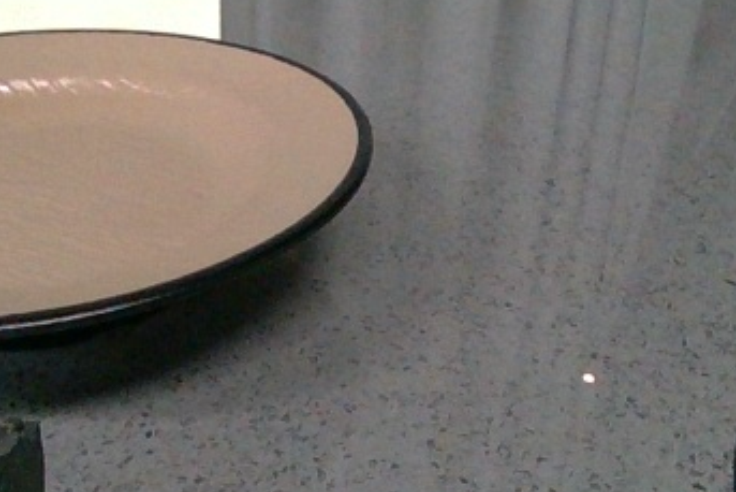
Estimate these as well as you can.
Prompt: Teleop check — nudging the hand 4 inches forward, would it still be short of the plate at x=3, y=170? Reply YES or NO.
Response: YES

Prompt: Tell me whether the plate at x=3, y=170 is left or right of the end effector. Reply in plain English.
Response: The plate at x=3, y=170? left.

